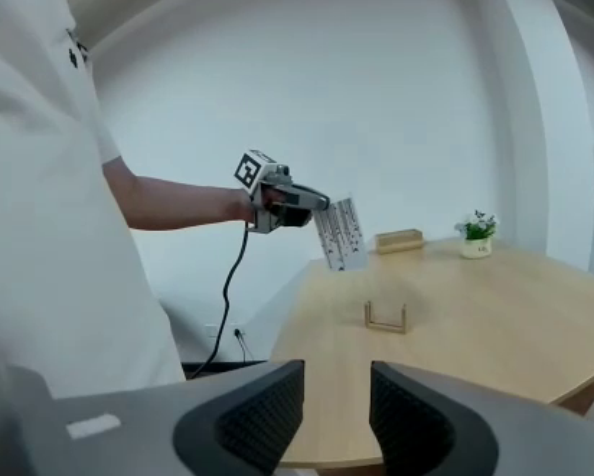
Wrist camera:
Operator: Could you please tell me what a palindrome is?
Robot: A palindrome is a word or phrase that reads the same forwards and backwards, such as "level".
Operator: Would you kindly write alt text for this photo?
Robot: A person wearing a hand-mounted device holds a printed card over a wooden table, seen from behind a pair of open gripper jaws.
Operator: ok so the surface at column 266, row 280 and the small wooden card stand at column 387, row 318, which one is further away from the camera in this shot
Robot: The surface at column 266, row 280.
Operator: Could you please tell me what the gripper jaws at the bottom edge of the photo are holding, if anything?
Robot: Nothing; they are open and empty.
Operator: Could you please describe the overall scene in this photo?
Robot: A person in a white top stands beside a light wooden table, with one arm extended and a device with a cable on the hand. A pale printed card is at the tip of the device, and the table holds small wooden items and a potted plant. The walls are plain and pale, and dark gripper jaws show at the bottom of the view.
